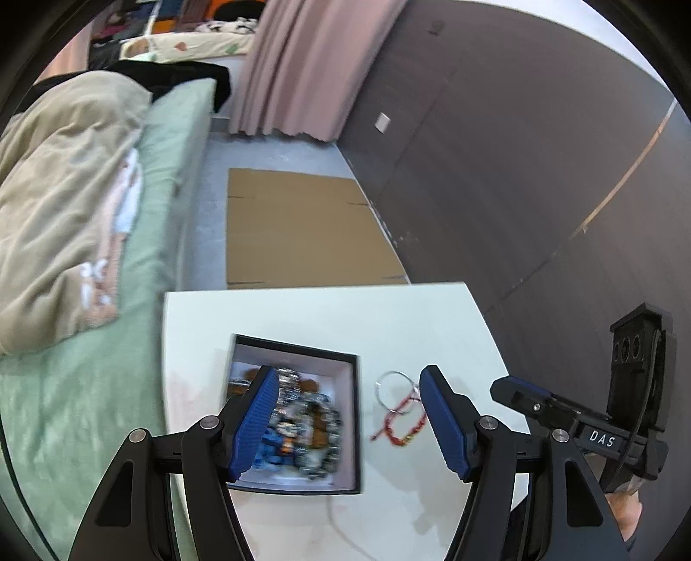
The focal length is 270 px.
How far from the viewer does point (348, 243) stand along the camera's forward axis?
105.5 cm

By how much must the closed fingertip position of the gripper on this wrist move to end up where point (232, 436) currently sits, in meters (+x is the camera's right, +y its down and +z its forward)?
(-0.036, 0.008, -0.061)

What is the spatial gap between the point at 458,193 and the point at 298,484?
913 millimetres

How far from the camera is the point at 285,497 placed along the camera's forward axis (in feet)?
0.59

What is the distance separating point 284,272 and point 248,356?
68.3 cm

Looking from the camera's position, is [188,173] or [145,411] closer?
[145,411]

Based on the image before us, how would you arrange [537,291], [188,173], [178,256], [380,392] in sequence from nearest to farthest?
[380,392] → [178,256] → [188,173] → [537,291]

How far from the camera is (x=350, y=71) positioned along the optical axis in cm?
104.0

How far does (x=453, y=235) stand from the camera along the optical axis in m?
0.85

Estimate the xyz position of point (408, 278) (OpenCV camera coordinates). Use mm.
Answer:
(252, -90, 1069)

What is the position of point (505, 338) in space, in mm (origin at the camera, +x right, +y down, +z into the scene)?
(469, 115, 687)

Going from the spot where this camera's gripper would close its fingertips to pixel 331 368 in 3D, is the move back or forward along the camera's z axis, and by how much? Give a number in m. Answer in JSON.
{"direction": "forward", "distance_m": 0.102}

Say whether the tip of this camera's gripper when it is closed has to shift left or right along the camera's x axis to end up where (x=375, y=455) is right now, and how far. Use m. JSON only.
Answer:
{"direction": "right", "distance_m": 0.028}

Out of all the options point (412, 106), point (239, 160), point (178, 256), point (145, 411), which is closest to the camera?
point (145, 411)

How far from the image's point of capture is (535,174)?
1.772 ft

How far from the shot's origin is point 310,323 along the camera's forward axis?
0.946 ft

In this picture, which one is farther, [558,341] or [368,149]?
[368,149]

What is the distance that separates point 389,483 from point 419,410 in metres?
0.09

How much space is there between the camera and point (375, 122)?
3.843 ft

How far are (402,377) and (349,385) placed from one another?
10.0 centimetres

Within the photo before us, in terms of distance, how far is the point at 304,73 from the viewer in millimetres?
1011

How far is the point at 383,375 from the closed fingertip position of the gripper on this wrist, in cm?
16.7

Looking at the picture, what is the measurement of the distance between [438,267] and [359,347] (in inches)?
28.54

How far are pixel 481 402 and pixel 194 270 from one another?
831 mm

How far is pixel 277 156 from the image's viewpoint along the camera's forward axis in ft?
4.16

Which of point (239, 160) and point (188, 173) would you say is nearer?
point (188, 173)

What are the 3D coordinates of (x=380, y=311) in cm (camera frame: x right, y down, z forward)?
(4.1, 1.5, 33.2)
